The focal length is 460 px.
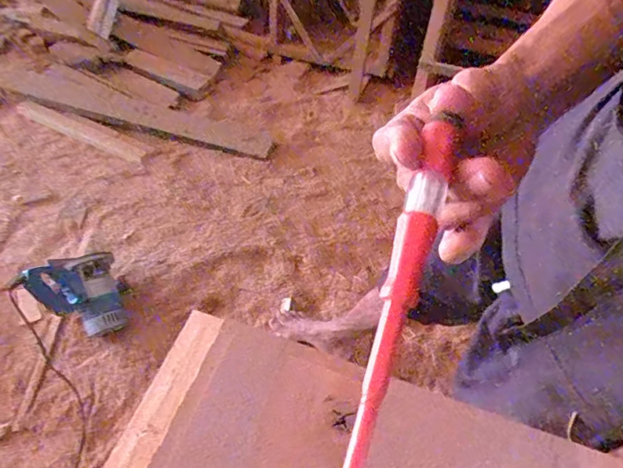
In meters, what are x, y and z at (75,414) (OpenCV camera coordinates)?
(-0.631, 0.484, 1.224)

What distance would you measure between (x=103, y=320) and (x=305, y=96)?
4.914ft

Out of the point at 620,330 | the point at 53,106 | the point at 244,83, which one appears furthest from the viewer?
the point at 244,83

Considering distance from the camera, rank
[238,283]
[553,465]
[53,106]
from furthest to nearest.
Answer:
[53,106] > [238,283] > [553,465]

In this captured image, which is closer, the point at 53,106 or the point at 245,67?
the point at 53,106

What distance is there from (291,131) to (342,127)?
24.4cm

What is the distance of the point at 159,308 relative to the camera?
1.409m

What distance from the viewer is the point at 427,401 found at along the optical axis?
44.2cm

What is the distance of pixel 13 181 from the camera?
1835mm

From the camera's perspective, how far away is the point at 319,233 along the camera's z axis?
1629 mm

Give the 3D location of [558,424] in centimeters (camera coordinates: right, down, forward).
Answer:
(24.7, 19.1, 45.8)

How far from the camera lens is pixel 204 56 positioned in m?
2.191

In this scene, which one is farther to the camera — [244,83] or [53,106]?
[244,83]

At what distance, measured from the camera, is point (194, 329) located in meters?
0.503

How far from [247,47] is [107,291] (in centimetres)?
164.2

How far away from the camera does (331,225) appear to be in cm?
166.8

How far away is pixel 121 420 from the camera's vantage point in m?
1.223

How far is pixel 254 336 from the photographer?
0.481 m

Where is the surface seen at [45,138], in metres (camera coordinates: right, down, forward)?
(-1.142, -0.409, 1.962)

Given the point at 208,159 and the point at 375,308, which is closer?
the point at 375,308

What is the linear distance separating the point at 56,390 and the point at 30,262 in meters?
0.573

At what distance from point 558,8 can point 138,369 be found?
131.1 cm

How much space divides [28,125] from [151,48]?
0.659 meters
